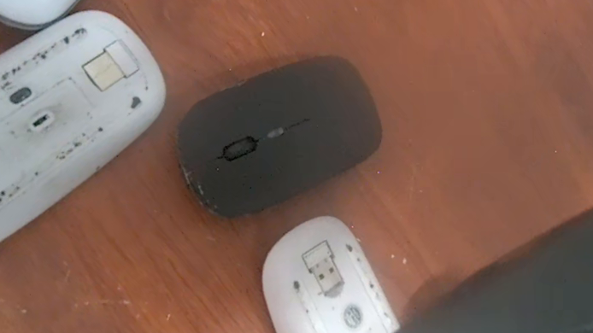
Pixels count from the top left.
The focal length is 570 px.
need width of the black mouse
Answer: Approx. 0.059 m
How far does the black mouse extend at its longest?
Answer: Approx. 0.107 m
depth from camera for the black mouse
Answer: Approx. 0.287 m
